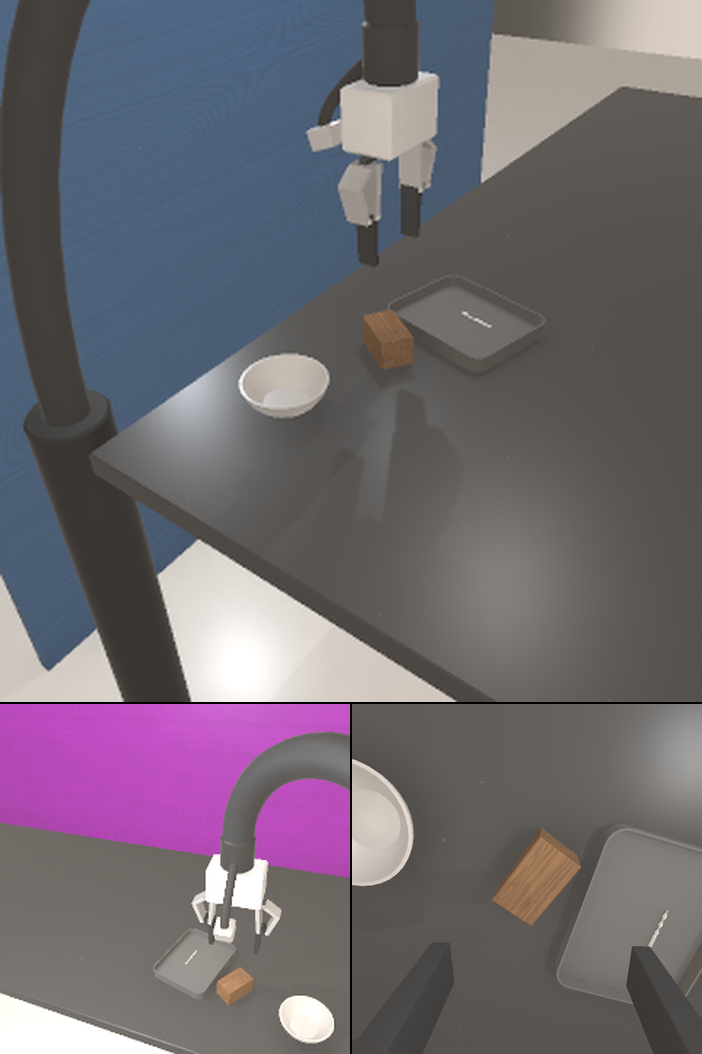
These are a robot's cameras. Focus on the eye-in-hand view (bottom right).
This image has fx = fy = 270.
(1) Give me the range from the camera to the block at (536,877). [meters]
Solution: Its depth is about 0.210 meters.
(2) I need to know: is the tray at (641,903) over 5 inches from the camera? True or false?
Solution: true
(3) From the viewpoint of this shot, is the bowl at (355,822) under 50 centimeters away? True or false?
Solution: true
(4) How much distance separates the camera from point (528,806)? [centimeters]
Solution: About 23.0 centimeters.
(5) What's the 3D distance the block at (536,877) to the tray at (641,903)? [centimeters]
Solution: Just about 10.9 centimeters.
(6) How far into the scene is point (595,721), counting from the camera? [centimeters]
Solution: Maybe 20.4 centimeters.
